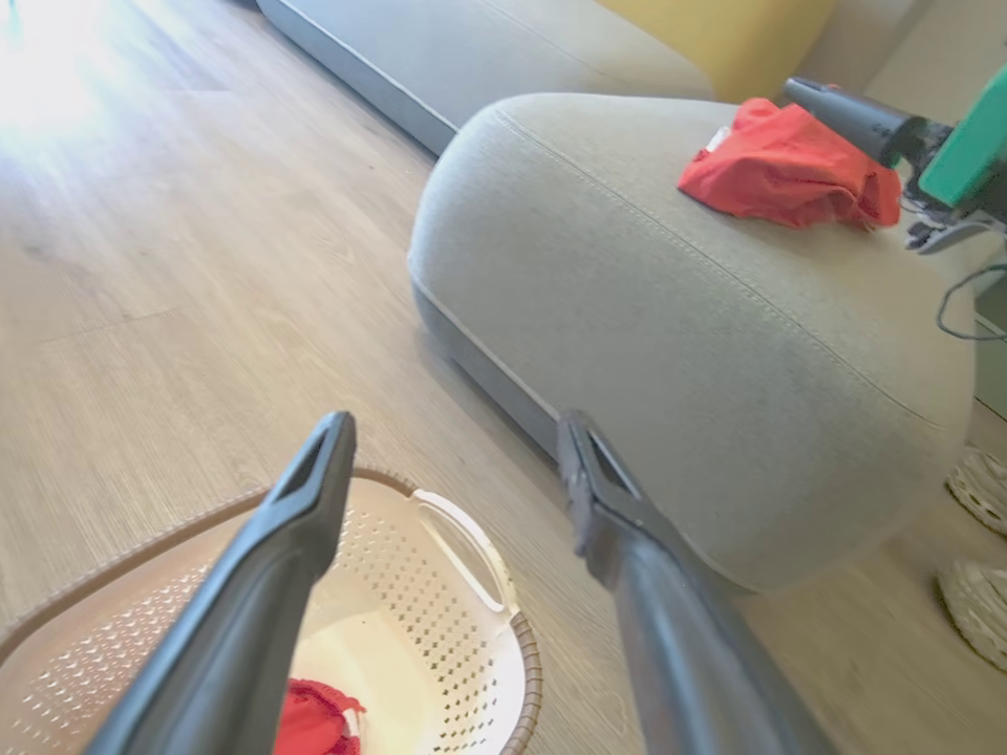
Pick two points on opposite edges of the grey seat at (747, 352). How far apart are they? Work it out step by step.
True size ≈ 54.9 cm
Edges: (434, 169), (949, 470)
Size in the image = √((949 - 434)² + (470 - 169)²) = 597 px
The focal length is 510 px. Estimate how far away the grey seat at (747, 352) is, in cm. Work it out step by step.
Depth = focal length · true size / size in the image = 510 · 54.9 / 597 = 46.9 cm
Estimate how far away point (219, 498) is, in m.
0.497
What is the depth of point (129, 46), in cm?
105.7
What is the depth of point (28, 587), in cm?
40.0
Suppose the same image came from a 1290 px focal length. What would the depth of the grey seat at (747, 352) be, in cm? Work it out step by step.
Depth = focal length · true size / size in the image = 1290 · 54.9 / 597 = 118.6 cm
